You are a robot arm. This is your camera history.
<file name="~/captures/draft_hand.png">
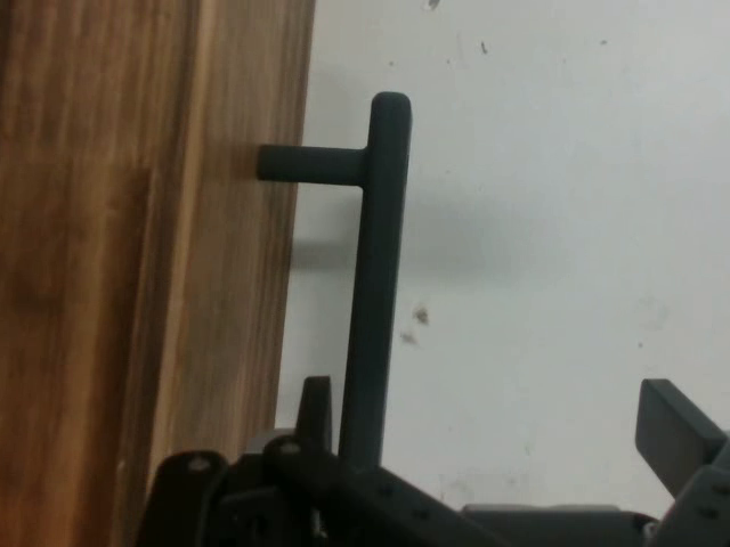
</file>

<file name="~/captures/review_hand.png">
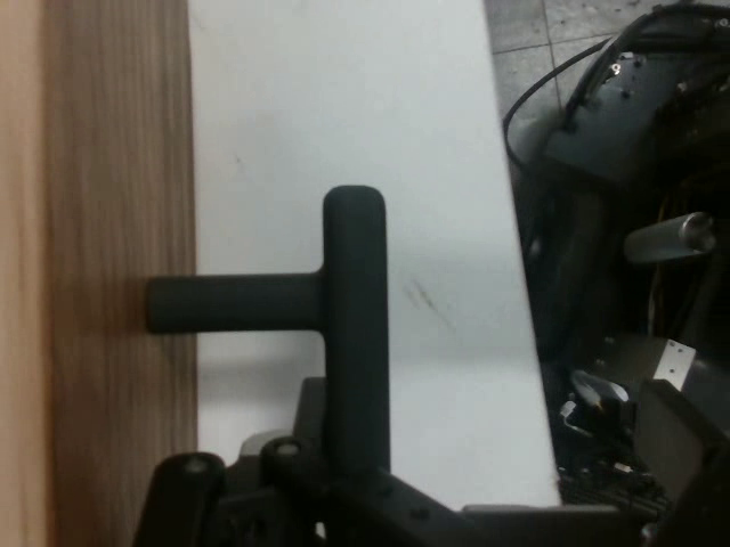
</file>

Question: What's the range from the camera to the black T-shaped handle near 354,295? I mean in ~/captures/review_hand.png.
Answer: 5.2 inches

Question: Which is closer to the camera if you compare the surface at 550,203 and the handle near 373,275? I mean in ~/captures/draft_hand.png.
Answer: the handle near 373,275

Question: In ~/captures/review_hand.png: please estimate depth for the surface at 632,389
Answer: 20.5 inches

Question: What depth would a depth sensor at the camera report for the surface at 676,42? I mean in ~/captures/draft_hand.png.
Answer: 12.1 inches

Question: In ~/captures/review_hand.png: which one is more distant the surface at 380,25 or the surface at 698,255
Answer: the surface at 698,255

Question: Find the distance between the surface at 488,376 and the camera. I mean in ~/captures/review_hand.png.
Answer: 9.3 inches

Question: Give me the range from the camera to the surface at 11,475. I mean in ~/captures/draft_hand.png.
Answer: 7.3 inches

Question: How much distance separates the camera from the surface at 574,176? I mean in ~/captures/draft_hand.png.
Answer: 12.2 inches

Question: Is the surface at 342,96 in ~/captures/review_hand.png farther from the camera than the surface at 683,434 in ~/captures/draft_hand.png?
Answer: yes

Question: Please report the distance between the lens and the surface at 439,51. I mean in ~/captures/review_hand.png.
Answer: 9.4 inches

